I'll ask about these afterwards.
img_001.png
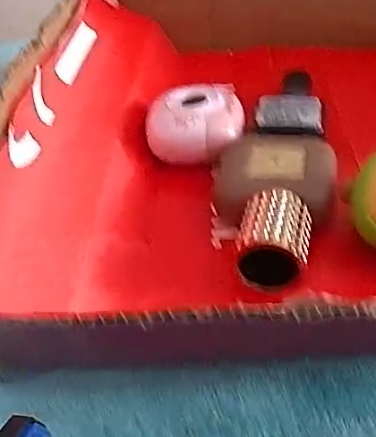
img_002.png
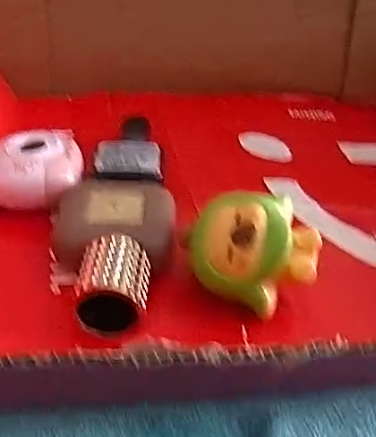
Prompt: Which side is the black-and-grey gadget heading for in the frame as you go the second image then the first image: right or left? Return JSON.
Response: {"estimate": "right"}

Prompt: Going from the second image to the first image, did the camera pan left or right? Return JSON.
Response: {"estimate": "left"}

